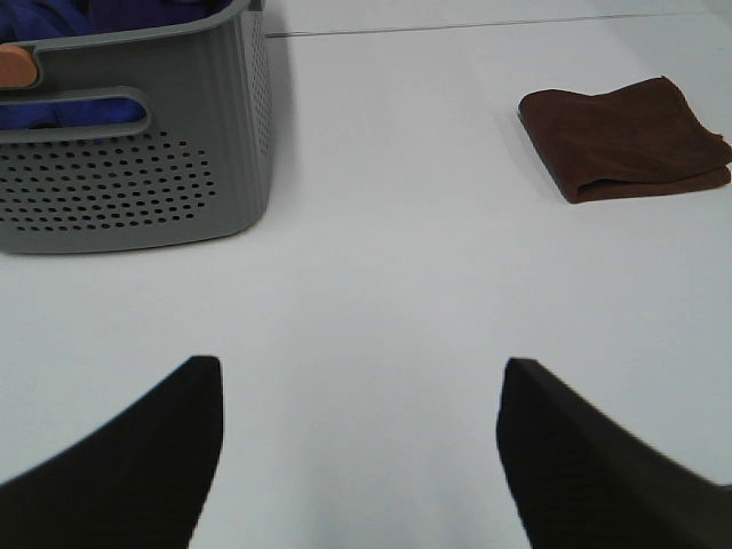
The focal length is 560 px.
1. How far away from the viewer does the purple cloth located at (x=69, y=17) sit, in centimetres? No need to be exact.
About 50 cm.
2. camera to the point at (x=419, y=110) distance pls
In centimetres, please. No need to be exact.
About 60 cm.
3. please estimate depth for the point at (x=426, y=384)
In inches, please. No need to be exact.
About 15 in.
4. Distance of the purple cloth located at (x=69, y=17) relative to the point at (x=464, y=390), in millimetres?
About 458 mm.
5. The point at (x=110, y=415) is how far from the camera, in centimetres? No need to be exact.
About 38 cm.
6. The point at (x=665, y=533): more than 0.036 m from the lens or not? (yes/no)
Yes.
